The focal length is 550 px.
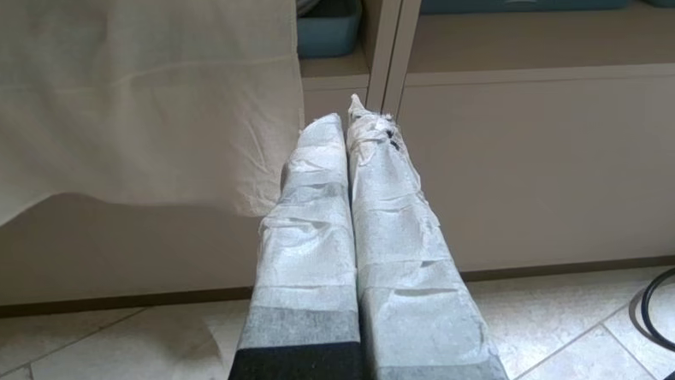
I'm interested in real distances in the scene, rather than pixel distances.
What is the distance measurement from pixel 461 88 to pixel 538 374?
0.430 m

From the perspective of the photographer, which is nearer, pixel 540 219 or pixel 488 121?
pixel 488 121

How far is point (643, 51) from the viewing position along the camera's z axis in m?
0.518

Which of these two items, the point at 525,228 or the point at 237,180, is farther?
the point at 525,228

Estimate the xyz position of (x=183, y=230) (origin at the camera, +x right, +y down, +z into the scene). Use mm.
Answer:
(-174, 45, 615)

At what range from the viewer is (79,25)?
41.9cm

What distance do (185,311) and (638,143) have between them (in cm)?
58.5

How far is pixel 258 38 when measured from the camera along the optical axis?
1.432ft

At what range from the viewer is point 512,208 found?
2.157 feet

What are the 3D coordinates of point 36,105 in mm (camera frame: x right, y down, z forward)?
(-244, -68, 429)

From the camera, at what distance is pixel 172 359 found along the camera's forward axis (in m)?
0.715

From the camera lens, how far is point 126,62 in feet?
1.401

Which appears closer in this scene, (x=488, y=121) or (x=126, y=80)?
(x=126, y=80)

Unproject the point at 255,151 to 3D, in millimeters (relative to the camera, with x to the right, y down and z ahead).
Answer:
(-75, -36, 494)

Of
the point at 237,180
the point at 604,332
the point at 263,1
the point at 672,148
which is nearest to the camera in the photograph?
the point at 263,1

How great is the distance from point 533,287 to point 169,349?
50.5cm

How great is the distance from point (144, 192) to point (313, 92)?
6.92 inches

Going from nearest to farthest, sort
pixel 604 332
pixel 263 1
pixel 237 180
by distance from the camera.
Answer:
1. pixel 263 1
2. pixel 237 180
3. pixel 604 332

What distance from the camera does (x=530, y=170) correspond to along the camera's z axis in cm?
60.3

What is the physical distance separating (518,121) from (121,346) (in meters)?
0.562

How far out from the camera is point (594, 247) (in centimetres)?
76.0

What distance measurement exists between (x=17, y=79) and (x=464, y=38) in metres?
0.383

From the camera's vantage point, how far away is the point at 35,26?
0.414 m
